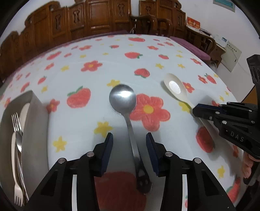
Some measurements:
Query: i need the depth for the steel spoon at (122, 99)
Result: 14.3 centimeters.
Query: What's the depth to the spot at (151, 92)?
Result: 18.2 centimeters.
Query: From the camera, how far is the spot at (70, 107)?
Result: 15.3 centimeters.
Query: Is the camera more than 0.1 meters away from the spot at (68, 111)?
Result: Yes.
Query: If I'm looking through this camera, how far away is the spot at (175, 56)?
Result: 29.5 centimeters.
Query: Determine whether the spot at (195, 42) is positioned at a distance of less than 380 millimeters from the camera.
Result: No.
